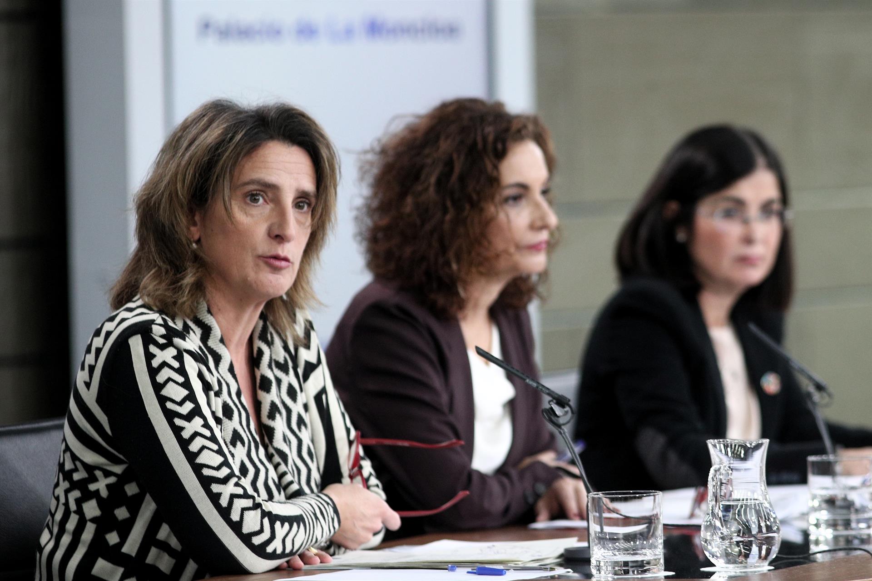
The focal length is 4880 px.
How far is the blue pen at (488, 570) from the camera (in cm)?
505.2
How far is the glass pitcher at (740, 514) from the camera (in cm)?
504.4
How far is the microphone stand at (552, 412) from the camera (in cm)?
516.3
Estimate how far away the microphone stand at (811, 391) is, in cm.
561.7
